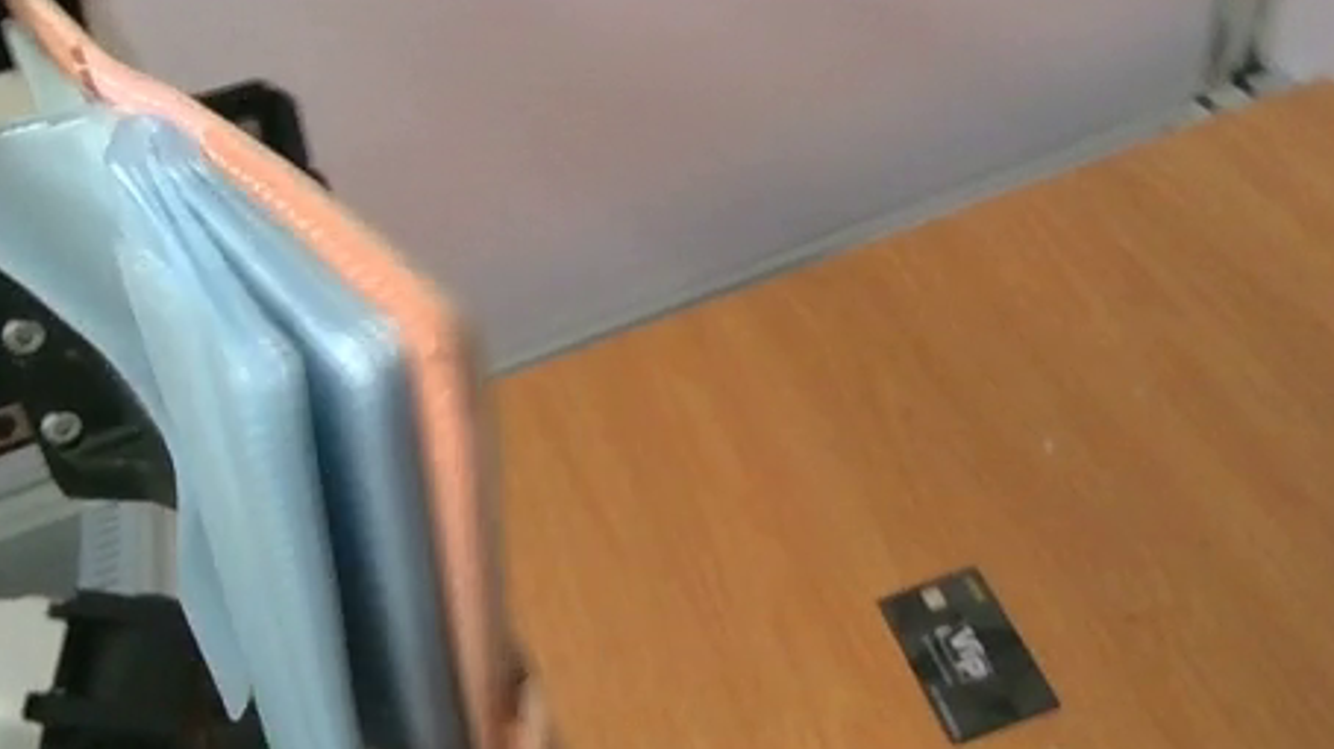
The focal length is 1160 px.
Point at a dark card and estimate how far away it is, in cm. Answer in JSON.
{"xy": [965, 647], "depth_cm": 55.0}
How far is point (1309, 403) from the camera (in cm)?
59.0
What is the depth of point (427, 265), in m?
0.77
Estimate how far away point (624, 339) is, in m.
0.75
